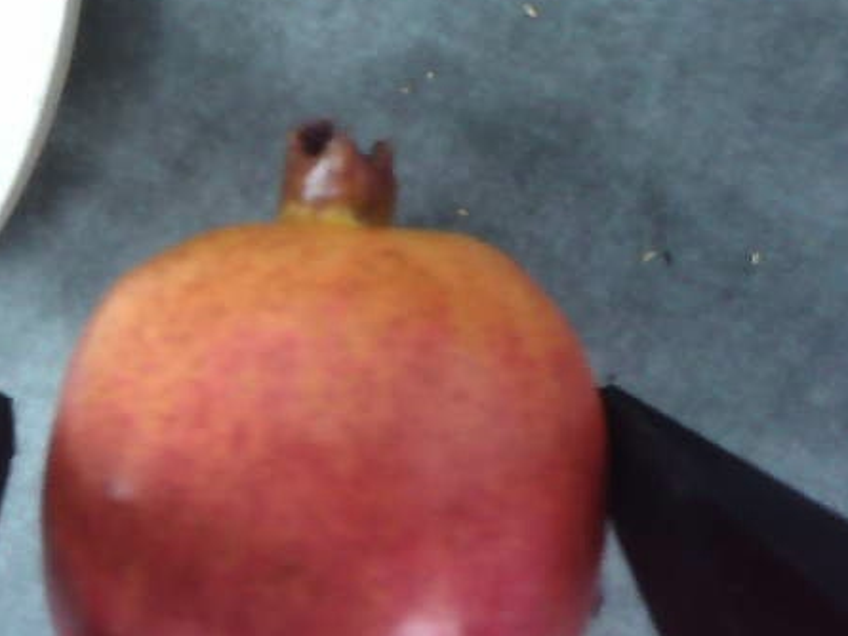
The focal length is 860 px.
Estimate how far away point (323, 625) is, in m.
0.084
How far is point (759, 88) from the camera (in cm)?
13.9
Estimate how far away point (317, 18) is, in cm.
15.4
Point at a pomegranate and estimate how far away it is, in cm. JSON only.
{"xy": [326, 454], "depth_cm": 8.7}
